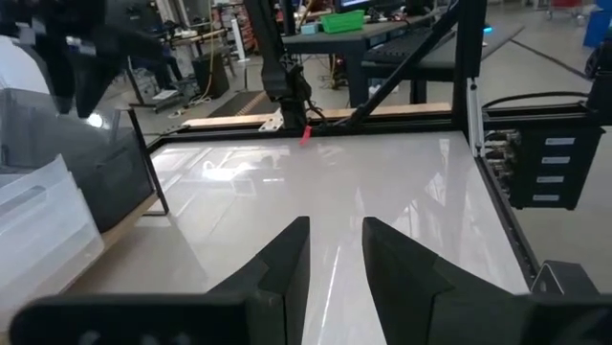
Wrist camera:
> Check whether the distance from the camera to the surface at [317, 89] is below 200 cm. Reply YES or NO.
NO
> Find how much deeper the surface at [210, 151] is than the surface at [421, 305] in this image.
66.2 cm
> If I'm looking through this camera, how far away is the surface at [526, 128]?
58.4 cm
